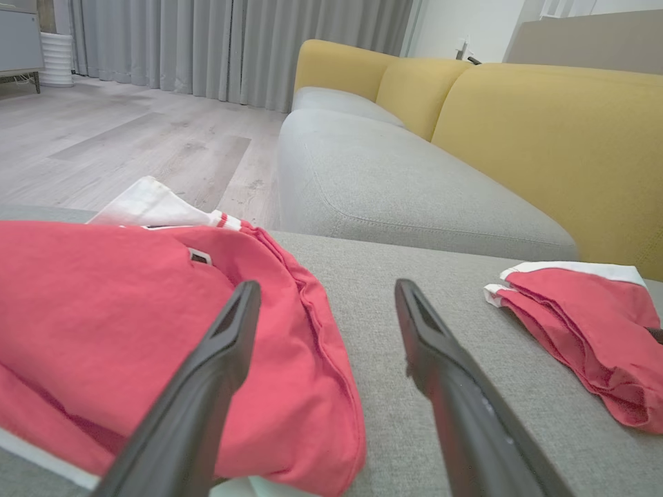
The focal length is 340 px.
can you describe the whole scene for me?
it's a living room seen from a gripper, with two dark fingers pointing over a grey fabric seat. red cloth items with white edges lie to the left and right. behind them are a sofa with yellow backrests, a light wood-look floor and grey curtains.

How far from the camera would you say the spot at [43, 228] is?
0.16m

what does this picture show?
a gripper's two dark fingers reach over a grey surface with red and white folded fabric on it, with a yellow and grey sofa behind.

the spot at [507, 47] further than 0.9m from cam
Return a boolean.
true

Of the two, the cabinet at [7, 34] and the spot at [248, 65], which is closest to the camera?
the cabinet at [7, 34]

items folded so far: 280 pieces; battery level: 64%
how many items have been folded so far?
280 pieces

